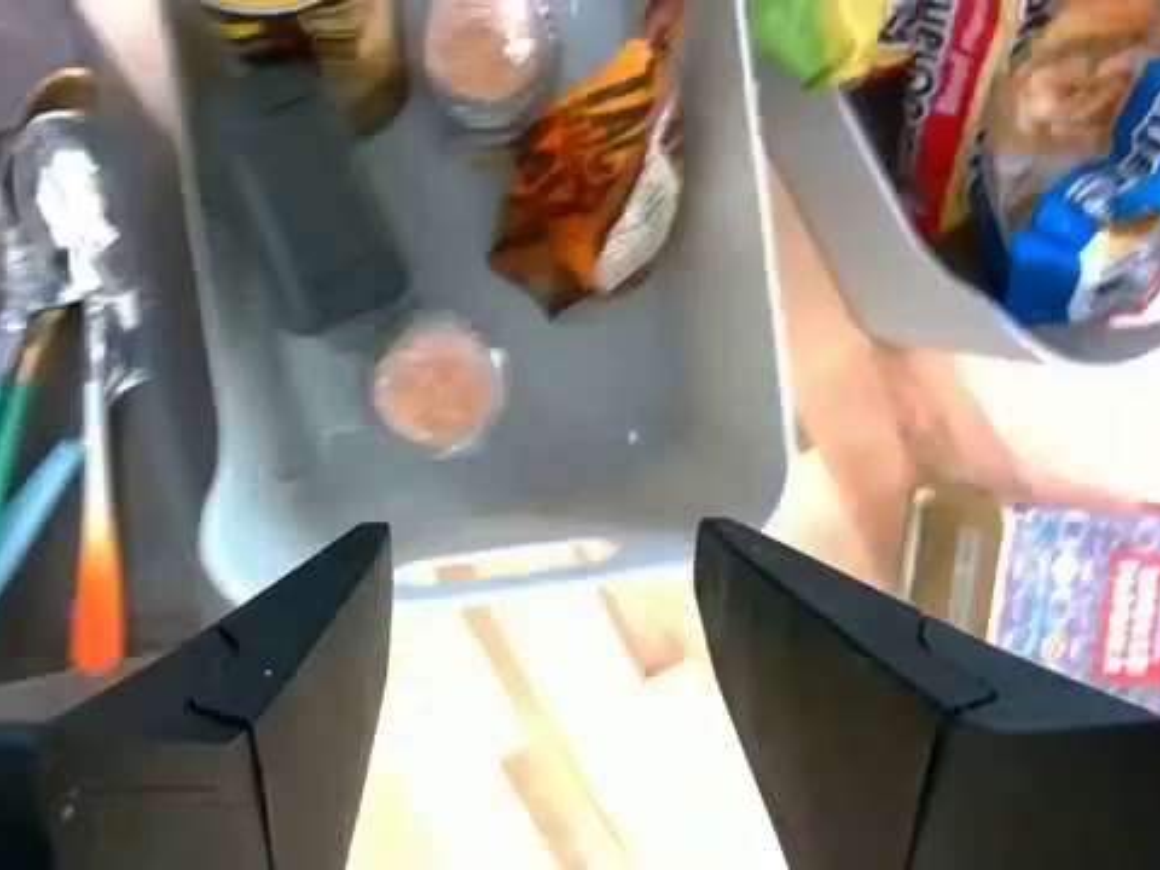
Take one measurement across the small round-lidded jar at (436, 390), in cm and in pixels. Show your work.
Actual size ≈ 3.4 cm
Edges: (400, 437), (480, 337)
Size in the image = √((480 - 400)² + (437 - 337)²) = 128 px
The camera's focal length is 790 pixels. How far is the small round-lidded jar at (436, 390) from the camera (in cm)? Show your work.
Depth = focal length × actual size / size in the image = 790 × 3.4 / 128 = 21.0 cm
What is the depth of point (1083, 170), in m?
0.175
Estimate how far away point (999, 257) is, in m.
0.199
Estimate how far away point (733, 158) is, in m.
0.204
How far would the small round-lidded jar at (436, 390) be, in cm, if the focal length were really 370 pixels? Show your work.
Depth = focal length × actual size / size in the image = 370 × 3.4 / 128 = 9.8 cm
